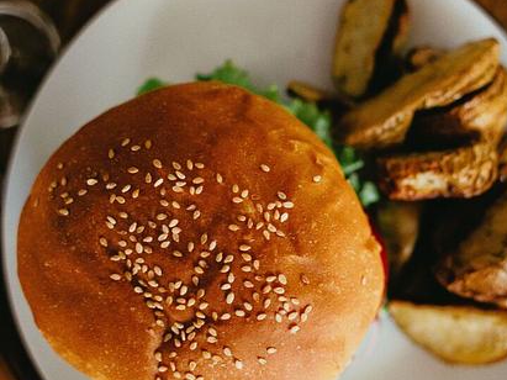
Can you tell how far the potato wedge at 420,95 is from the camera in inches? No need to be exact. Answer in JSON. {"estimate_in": 18}
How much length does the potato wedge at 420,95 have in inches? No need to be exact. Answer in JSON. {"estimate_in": 3}
